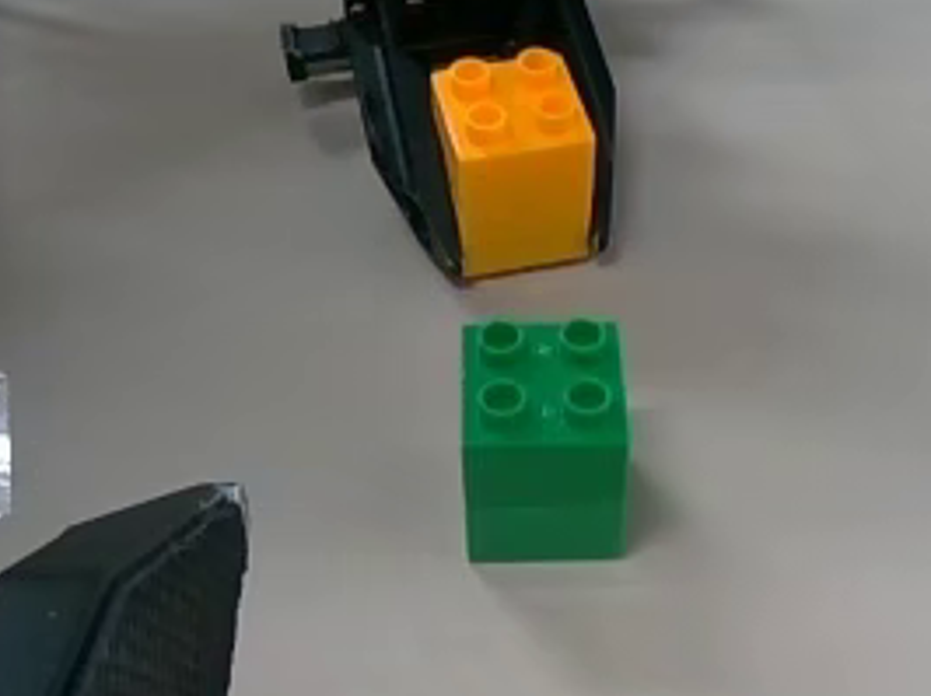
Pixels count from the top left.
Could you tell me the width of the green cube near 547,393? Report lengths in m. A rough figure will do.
0.03

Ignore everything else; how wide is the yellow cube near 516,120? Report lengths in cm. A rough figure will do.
3

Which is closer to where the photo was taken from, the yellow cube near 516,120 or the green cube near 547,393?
green cube

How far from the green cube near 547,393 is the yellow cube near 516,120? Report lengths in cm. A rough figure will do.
7

